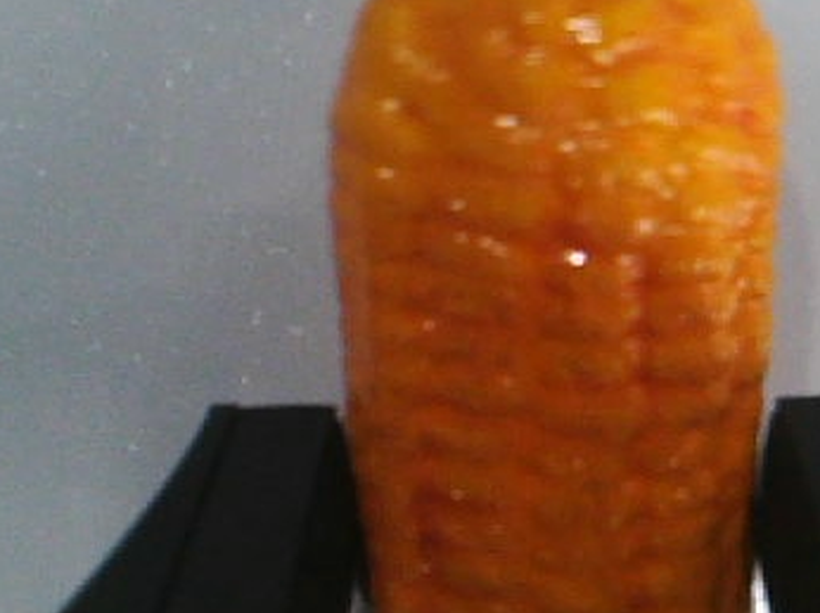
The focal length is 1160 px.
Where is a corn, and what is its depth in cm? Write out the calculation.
Pixel: (558, 275)
Edges: (342, 323), (771, 323)
Span in pixels = 771 - 342 = 429 px
Actual span ≈ 3.9 cm
Distance from the camera = focal length × actual span / span in pixels = 1160 × 3.9 / 429 = 10.5 cm
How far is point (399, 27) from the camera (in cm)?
10.4
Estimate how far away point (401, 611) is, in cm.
10.6
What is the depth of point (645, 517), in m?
0.102
